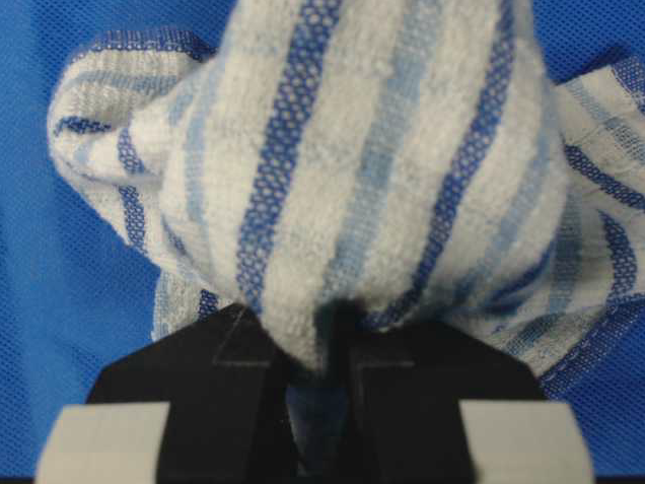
[request] What's the 3D distance point [39, 37] to point [20, 427]? Round it. Spell it out.
[reply] four inches
[request] Find the distance between point [20, 427] and the camera. Round it. Spell it out.
[reply] seven inches
[request] What is the depth value of point [33, 230]? Round it. Spell it out.
[reply] seven inches
[request] how far away is point [39, 37] from the camera in this shot
Round it. Spell it out.
[reply] seven inches
[request] How far away from the viewer does point [587, 410] sit? Round it. Spell it out.
[reply] seven inches
[request] Kindly provide the distance between point [587, 410] and point [92, 352]. Round it. Spell it out.
[reply] five inches
[request] How far away from the viewer does point [92, 352] sit? Round it. Spell it out.
[reply] seven inches
[request] Is point [77, 332] less than 3 inches out from the lens? True or false?
[reply] false
